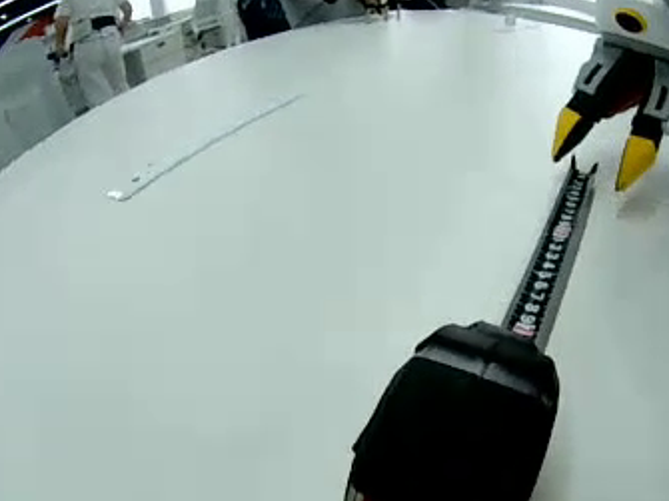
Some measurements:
<question>How far into the scene is the spot at pixel 246,370, counting from the camera? In centimeters, please. Round it. Just the number.</question>
<answer>21</answer>
<question>At what distance from the camera does the spot at pixel 396,118 appear? In centimeters, please. Round it. Just the number.</question>
<answer>47</answer>
<question>How much distance separates the camera from the spot at pixel 122,172? In centimeters, please. Round it. Just the number.</question>
<answer>46</answer>
<question>Estimate, in the real 3D scene, the distance from the spot at pixel 122,172 to the spot at pixel 508,106. In centimeters, please. Round it. Just the number.</question>
<answer>48</answer>
